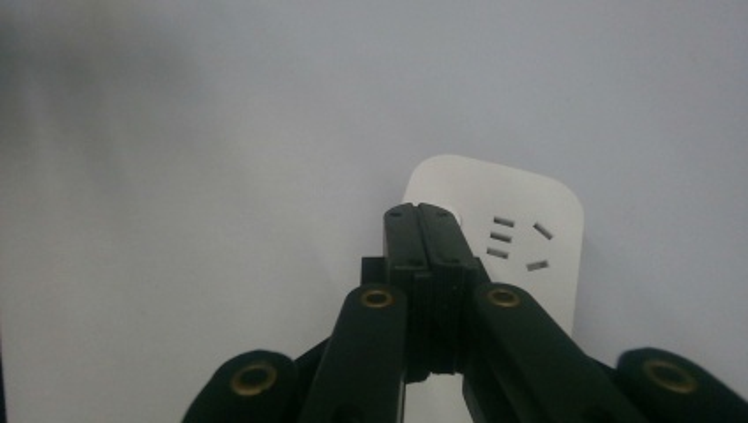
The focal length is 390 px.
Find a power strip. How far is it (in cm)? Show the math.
Position in the image: (517, 212)
Edges: (426, 160), (577, 267)
Apparent size = √((577 − 426)² + (267 − 160)²) = 185 px
Real size ≈ 6.8 cm
Depth = focal length × real size / apparent size = 390 × 6.8 / 185 = 14.3 cm
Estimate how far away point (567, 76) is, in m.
0.21
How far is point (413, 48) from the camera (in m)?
0.23
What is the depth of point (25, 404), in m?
0.15
